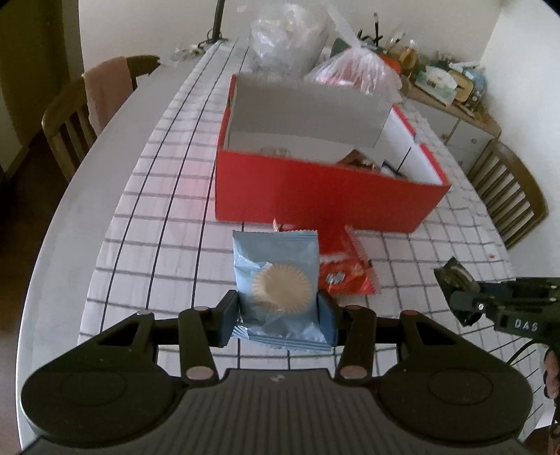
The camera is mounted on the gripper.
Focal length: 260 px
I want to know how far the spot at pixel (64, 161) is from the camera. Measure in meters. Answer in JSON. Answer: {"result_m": 0.500}
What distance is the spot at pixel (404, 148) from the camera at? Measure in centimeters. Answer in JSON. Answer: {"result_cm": 36.5}
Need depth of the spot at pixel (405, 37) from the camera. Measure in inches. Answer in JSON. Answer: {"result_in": 28.4}
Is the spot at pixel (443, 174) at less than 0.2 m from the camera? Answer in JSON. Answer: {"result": false}
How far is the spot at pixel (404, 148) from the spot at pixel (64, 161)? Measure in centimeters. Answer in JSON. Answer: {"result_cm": 77.5}
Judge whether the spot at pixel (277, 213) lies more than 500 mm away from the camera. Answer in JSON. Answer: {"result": false}
